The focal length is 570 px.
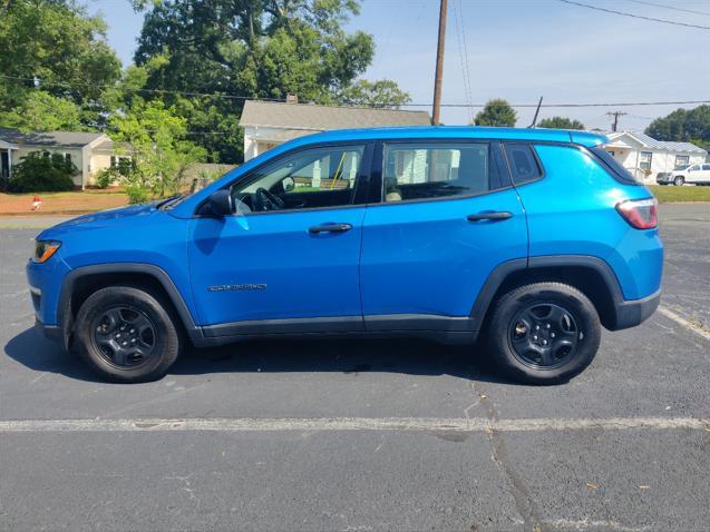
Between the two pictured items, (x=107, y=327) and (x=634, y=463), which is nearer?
(x=634, y=463)

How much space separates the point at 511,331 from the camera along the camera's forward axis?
421 centimetres

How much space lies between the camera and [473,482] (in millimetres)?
3040

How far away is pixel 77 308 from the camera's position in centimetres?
450

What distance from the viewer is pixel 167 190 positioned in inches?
888

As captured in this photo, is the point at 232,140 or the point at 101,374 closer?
the point at 101,374

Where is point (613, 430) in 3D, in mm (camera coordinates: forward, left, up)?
(3580, -1633, -1038)

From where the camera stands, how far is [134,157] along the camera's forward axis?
22645 mm

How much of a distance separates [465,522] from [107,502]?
1816 millimetres

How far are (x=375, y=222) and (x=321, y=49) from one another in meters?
48.4

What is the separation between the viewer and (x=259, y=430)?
3662 millimetres

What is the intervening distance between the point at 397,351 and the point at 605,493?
2.36 metres

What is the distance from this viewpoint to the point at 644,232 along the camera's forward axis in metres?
4.10

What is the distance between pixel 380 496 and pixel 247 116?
1366 inches

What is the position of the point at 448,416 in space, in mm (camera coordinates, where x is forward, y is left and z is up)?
(3795, -627, -1011)

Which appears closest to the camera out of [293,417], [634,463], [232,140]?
[634,463]

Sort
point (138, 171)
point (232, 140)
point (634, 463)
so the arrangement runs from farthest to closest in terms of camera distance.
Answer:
point (232, 140)
point (138, 171)
point (634, 463)

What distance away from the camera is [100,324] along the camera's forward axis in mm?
4373

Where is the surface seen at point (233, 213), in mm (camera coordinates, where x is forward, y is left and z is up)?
(4122, 883, 385)

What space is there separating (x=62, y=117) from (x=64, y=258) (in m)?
39.1

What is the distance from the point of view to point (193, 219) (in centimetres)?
416

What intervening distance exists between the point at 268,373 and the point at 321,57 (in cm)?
4811

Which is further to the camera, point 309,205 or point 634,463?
point 309,205
